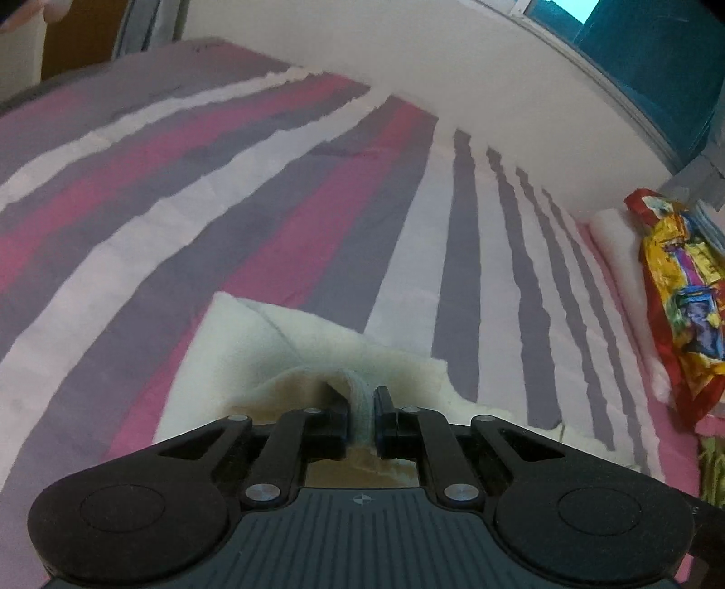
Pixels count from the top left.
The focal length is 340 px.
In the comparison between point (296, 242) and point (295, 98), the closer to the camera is point (296, 242).
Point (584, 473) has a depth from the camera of 58 mm.
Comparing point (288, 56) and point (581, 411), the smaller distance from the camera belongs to point (581, 411).
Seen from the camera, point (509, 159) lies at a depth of 851 mm.
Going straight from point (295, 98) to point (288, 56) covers 429 mm.
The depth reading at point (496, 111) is 767 mm.
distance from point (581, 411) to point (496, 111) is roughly 830 mm
